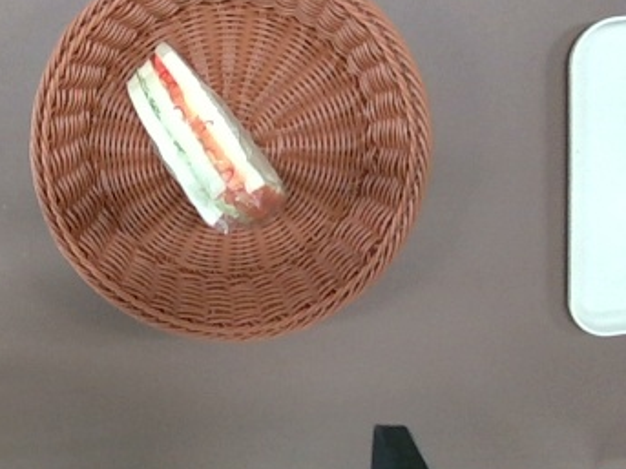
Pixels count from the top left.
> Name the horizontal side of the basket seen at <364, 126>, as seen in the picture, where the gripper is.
left
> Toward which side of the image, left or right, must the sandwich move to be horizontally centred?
right
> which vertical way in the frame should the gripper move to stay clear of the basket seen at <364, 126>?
down
